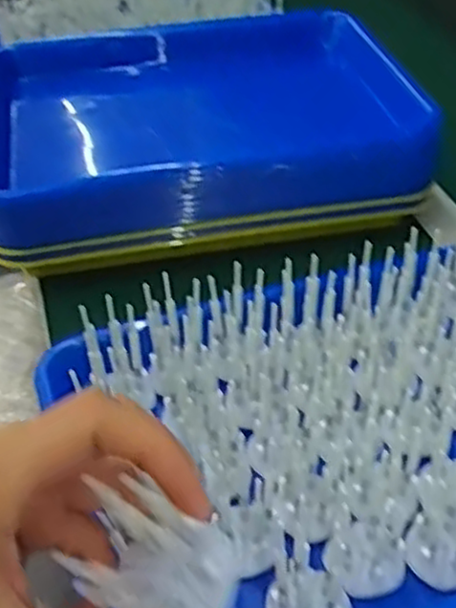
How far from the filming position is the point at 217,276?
42.5 centimetres

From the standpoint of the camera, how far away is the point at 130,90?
659mm

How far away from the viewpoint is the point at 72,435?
0.218 metres

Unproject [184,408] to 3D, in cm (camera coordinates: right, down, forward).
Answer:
(-2.5, 6.0, 41.7)

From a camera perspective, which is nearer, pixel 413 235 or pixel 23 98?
pixel 413 235

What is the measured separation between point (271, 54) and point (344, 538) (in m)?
0.480

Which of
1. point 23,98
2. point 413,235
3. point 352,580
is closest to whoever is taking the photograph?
point 352,580

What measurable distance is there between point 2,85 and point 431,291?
39.8 cm

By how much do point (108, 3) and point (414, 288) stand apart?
21.55 inches

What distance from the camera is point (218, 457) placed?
14.95 inches

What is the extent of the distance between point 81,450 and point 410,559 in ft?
0.656

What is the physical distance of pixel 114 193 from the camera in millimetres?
526

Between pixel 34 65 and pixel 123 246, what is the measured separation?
20.5cm

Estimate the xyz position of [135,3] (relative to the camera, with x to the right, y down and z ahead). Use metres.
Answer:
(-0.101, -0.330, 0.863)

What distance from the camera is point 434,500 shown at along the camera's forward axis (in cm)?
37.1

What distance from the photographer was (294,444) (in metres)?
0.396

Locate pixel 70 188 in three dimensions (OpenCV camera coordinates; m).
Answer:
(-0.101, -0.073, 0.490)

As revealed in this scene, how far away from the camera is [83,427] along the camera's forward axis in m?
0.219

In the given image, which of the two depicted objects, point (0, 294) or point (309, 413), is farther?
point (0, 294)

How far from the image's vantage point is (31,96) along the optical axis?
64.0 cm

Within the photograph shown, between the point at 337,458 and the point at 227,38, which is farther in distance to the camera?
the point at 227,38

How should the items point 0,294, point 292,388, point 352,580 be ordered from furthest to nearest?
point 0,294 → point 292,388 → point 352,580

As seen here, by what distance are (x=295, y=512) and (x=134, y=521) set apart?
0.157 metres
